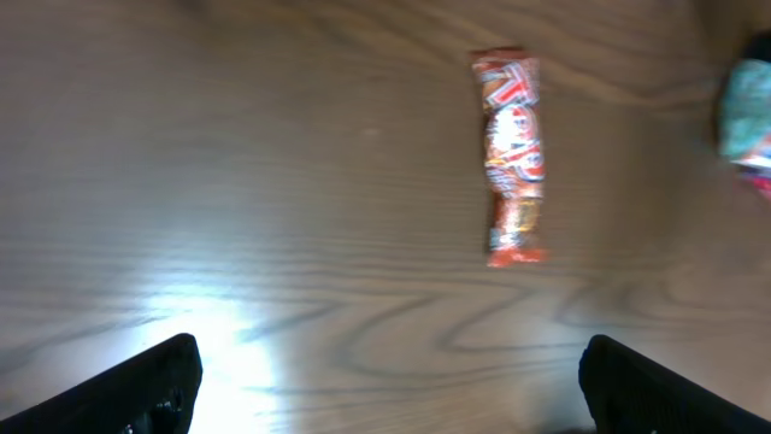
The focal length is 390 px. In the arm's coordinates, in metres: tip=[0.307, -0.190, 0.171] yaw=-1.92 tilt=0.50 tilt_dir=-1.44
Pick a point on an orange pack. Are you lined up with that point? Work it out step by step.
Orange pack: pixel (504, 66)
Spot straight below the gripper: (264, 210)
Offset right in the picture ≈ 0.178 m
Offset up in the picture ≈ 0.100 m
Picture right, in the arm's axes = (cos(yaw), sin(yaw)) = (cos(-1.92), sin(-1.92)) = (-0.342, -0.940)
Picture up, in the arm's axes = (-sin(yaw), cos(yaw)) = (0.940, -0.342)
Move = offset right · picture right + offset up · picture up = 0.178 · (-0.342, -0.940) + 0.100 · (0.940, -0.342) = (0.033, -0.202) m
Goal = tip + move = (0.307, -0.190) + (0.033, -0.202) = (0.340, -0.392) m
Length of the move = √(0.033² + (-0.202)²) = 0.205 m
Lined up (within 0.02 m)? 0.205 ≥ 0.02, so no
